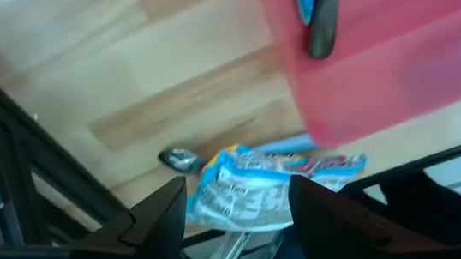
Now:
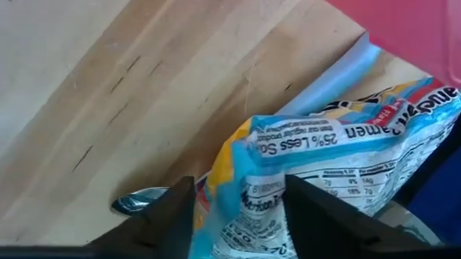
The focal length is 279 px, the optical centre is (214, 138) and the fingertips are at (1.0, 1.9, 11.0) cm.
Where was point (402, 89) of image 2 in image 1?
[323, 157]
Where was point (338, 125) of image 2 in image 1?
[280, 164]
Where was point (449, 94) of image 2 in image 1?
[340, 164]
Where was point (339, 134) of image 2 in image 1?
[279, 168]
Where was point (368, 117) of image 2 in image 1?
[298, 165]
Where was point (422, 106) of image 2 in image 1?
[326, 164]
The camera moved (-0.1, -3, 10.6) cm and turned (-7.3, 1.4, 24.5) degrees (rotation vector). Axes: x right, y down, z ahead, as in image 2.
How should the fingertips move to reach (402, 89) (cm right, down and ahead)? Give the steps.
Match in image 1: (323, 157)
Lens distortion: small
With the camera's turn undone = (323, 157) rotated by (7.3, -1.4, -24.5) degrees = (307, 77)
Parallax in x = 307 - 402 = -95 px
Pixels from centre = 307 - 214 = 93 px
Depth = (focal length × move right - pixels from centre × move ahead) / parallax = (279 × (-0.1) - 93 × 10.6) / (-95) = (-27.9 - 985.8) / (-95) = -1013.7 / (-95) = 10.7 cm
Right of the camera ≈ 7.4 cm
Down from the camera ≈ -1.9 cm
Offset = (right, down, depth) - fingertips = (7.4, -1.9, 10.7) - (1.0, 1.9, 11.0) = (6.4, -3.8, -0.3) cm
Between the fingers? no
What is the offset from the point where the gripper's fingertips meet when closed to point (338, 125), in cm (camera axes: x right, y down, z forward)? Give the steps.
Match in image 1: (280, 164)
Lens distortion: small
With the camera's turn undone = (280, 164) rotated by (7.3, -1.4, -24.5) degrees = (271, 101)
Parallax in x = 271 - 338 = -67 px
Pixels from centre = 271 - 214 = 57 px
Depth = (focal length × move right - pixels from centre × move ahead) / parallax = (279 × (-0.1) - 57 × 10.6) / (-67) = (-27.9 - 604.2) / (-67) = -632.1 / (-67) = 9.4 cm
Right of the camera = (x - centre x) × depth / focal length = (338 - 214) × 9.4 / 279 = 4.2 cm
Down from the camera = (y - centre y) × depth / focal length = (125 - 138) × 9.4 / 279 = -0.4 cm
Offset = (right, down, depth) - fingertips = (4.2, -0.4, 9.4) - (1.0, 1.9, 11.0) = (3.2, -2.3, -1.6) cm
Between the fingers? no
